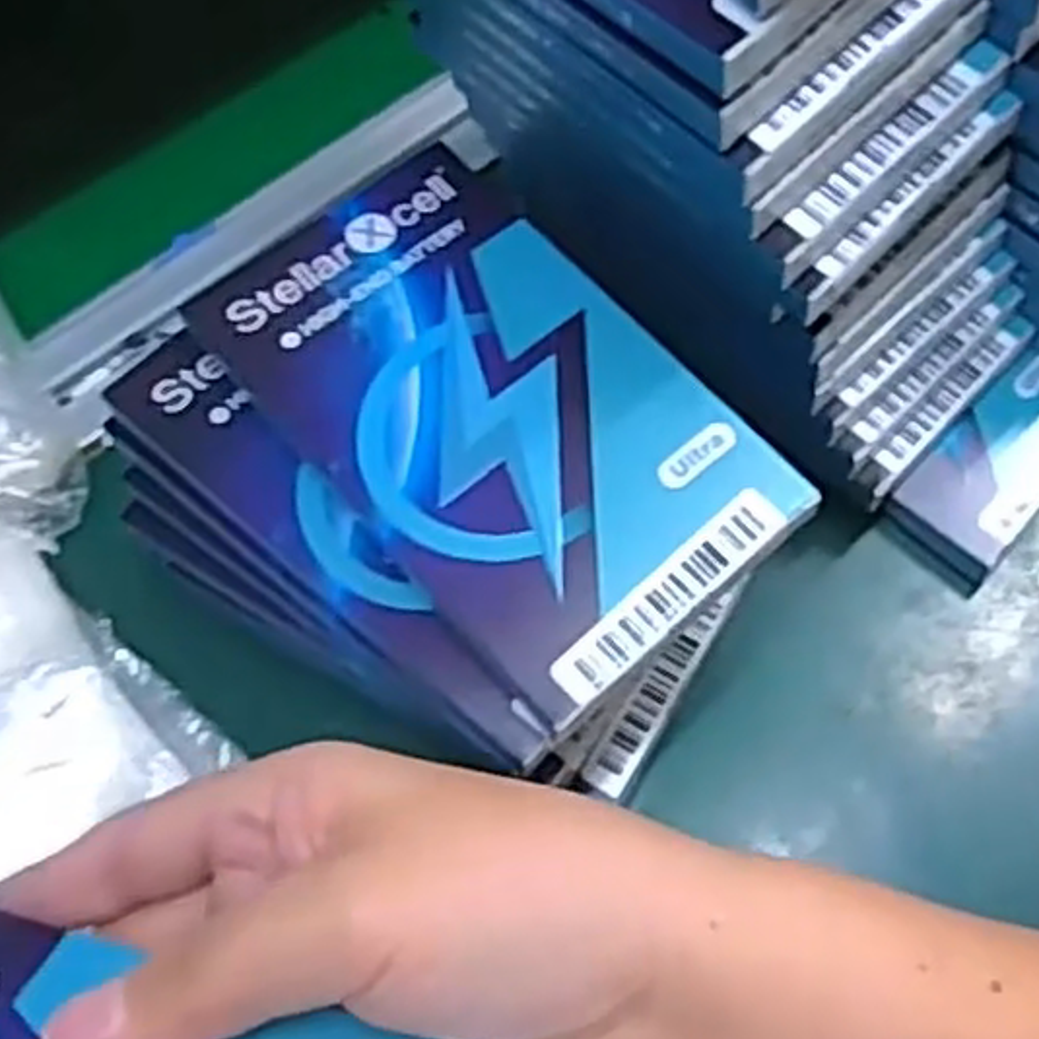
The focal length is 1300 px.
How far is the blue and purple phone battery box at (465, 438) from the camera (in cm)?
29.7
